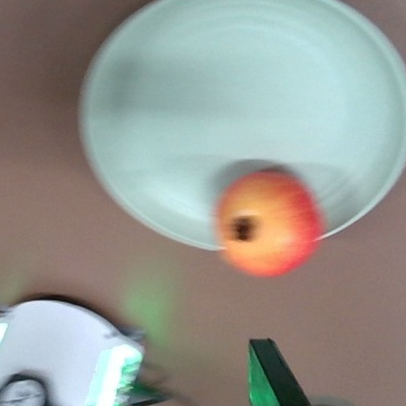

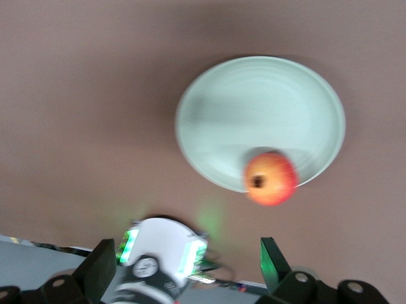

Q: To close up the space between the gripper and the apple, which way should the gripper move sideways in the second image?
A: Right.
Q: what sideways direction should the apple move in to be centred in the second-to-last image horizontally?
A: Left.
